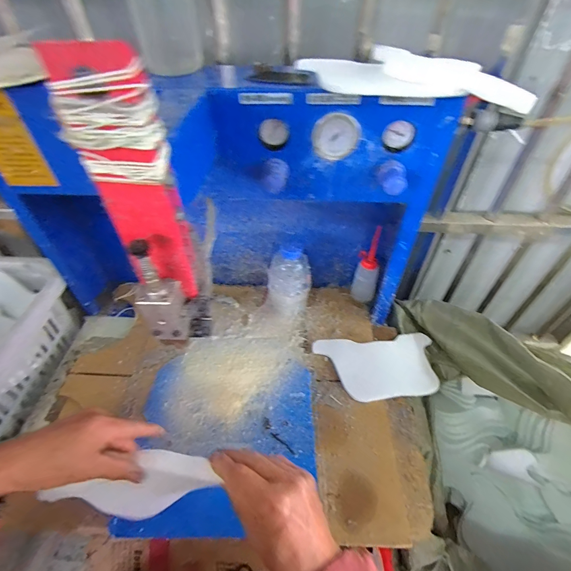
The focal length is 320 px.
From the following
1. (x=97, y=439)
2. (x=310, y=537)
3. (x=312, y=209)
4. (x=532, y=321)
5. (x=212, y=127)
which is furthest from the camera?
(x=532, y=321)

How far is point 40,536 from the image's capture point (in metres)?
0.66

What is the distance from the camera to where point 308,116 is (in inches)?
15.84

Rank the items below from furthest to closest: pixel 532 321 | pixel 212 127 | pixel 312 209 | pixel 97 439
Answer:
pixel 532 321, pixel 312 209, pixel 212 127, pixel 97 439

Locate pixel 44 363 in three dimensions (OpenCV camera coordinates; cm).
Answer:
(-49.5, 16.0, 64.0)

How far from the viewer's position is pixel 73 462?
316 mm

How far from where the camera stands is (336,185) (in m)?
0.46

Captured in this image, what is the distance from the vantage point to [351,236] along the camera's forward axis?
655 mm

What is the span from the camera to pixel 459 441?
2.437 ft

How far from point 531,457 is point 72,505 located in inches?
35.06

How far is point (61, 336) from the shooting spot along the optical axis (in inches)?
26.88

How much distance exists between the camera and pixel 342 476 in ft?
1.60

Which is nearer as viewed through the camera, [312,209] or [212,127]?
[212,127]

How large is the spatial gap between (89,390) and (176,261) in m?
0.43

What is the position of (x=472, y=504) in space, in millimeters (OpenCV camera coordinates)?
(426, 500, 716)

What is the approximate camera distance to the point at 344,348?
63.9 cm

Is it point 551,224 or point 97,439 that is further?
point 551,224

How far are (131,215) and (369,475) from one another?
496 millimetres

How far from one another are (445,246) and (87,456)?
75.5 cm

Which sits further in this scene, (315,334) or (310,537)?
(315,334)

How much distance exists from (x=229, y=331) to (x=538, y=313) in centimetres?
81.9

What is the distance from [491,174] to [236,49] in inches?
20.43

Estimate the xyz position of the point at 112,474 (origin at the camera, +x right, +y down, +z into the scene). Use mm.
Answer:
(-191, 209, 344)
